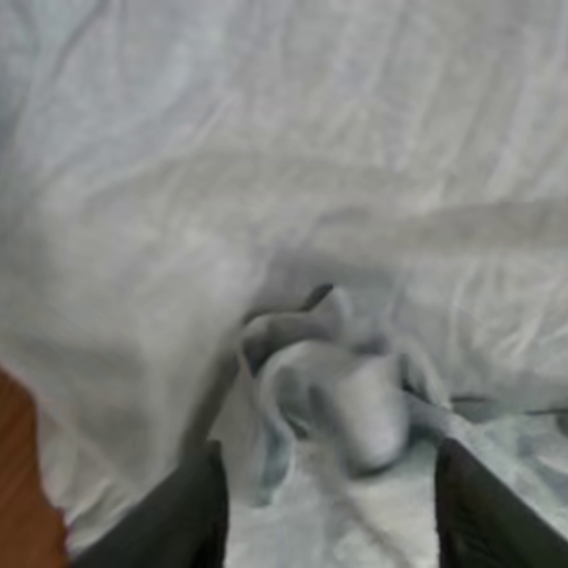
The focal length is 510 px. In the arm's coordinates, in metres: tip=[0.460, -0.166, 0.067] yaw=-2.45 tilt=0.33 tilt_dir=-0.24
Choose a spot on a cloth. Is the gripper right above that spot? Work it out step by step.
Cloth: pixel (538, 168)
Going straight down, the gripper lands at: (368, 369)
Gap right in the picture ≈ 0.044 m
Gap up in the picture ≈ 0.057 m
Picture right, in the arm's axes = (cos(yaw), sin(yaw)) = (cos(-2.45), sin(-2.45)) = (-0.770, -0.638)
Picture up, in the arm's axes = (-sin(yaw), cos(yaw)) = (0.638, -0.770)
Move = gap right × picture right + gap up × picture up = 0.044 × (-0.770, -0.638) + 0.057 × (0.638, -0.770) = (0.002, -0.072) m
New position = tip + move = (0.460, -0.166) + (0.002, -0.072) = (0.462, -0.238) m
Length of the move = √(0.002² + (-0.072)²) = 0.072 m
Lined up (within 0.02 m)? 0.072 ≥ 0.02, so no
